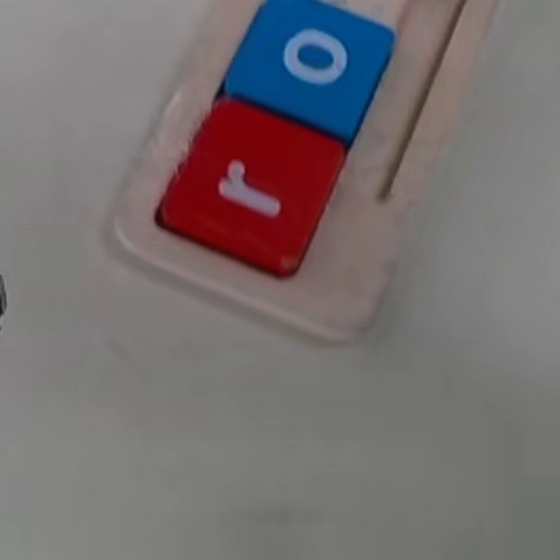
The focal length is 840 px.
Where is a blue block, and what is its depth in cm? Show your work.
Location: (309, 62)
Edges: (247, 36), (374, 88)
Apparent span = sqrt((374 - 247)^2 + (88 - 36)^2) = 137 px
Real span ≈ 3.1 cm
Depth = focal length * real span / apparent span = 840 * 3.1 / 137 = 19.0 cm
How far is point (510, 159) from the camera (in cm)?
18.9
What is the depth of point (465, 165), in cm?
18.8
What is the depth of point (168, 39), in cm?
19.8
